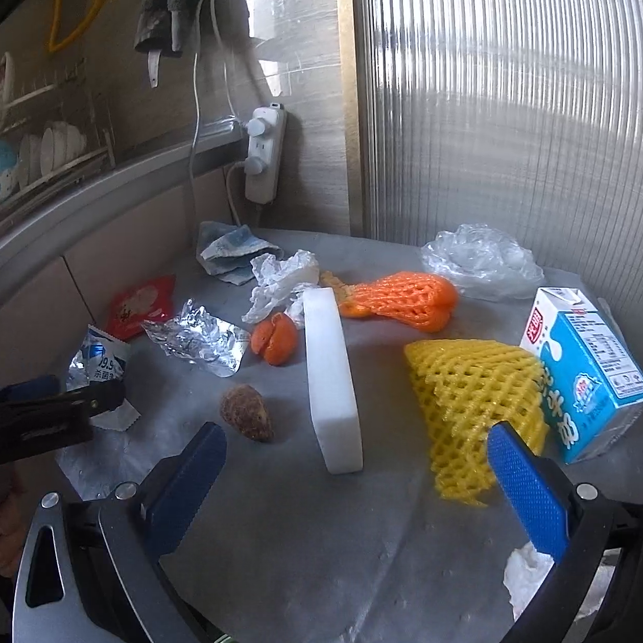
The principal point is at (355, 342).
### Locate the power strip in 3D relative to the camera. Output x, y, z in millimetres, where the axes are x right, y down, z forward.
[-142, -286, 419]

### What is the 3D position of the white tissue relative to the camera, given as x, y, z in millimetres with axes x right, y down, z forward?
[76, 102, 92]

